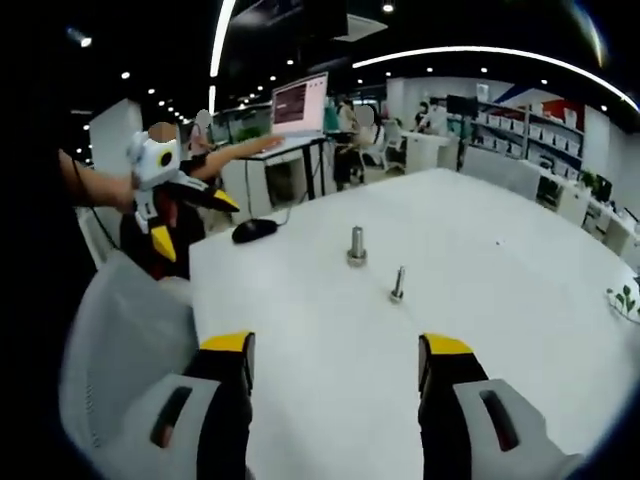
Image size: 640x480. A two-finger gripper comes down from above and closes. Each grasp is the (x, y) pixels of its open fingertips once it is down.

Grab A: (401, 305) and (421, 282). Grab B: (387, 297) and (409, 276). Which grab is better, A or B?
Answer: B

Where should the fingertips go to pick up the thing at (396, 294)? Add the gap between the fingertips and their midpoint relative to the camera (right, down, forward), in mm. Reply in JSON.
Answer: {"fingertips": [[389, 277], [409, 294]], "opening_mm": 41, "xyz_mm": [96, 56, 271]}

